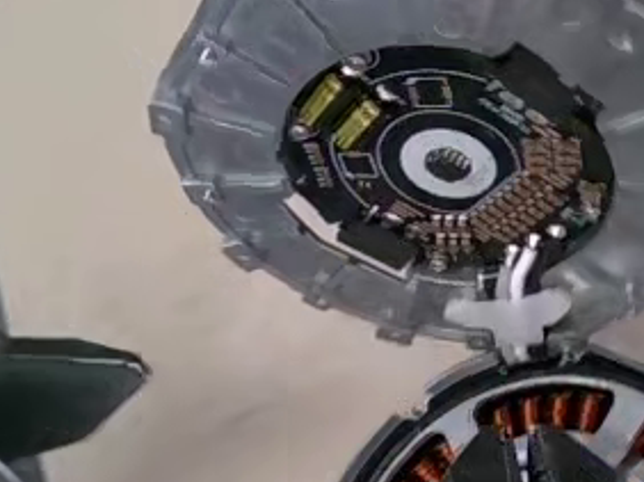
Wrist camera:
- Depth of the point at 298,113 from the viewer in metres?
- About 0.144 m.
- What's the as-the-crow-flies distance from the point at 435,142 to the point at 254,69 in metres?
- About 0.030 m.
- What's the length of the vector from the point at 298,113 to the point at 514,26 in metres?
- About 0.039 m.
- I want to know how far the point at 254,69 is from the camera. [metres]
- About 0.136 m.
